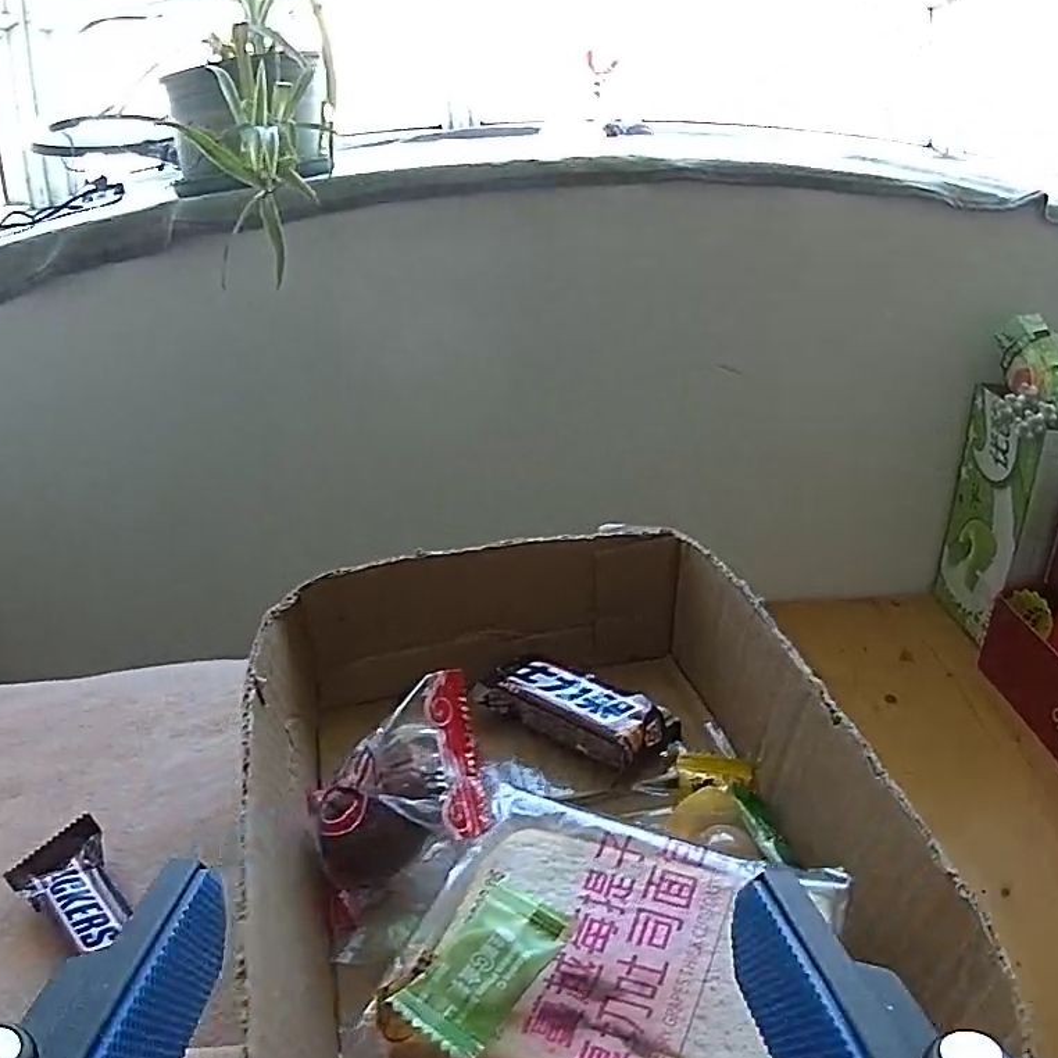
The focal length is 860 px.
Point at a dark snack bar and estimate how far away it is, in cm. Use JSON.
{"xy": [579, 707], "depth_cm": 30.7}
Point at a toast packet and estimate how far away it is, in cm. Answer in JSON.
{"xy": [579, 975], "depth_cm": 20.1}
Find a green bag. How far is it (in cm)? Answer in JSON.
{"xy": [1057, 376], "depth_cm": 60.1}
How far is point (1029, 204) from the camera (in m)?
0.589
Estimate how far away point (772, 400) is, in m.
0.718
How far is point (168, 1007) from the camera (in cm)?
8.9
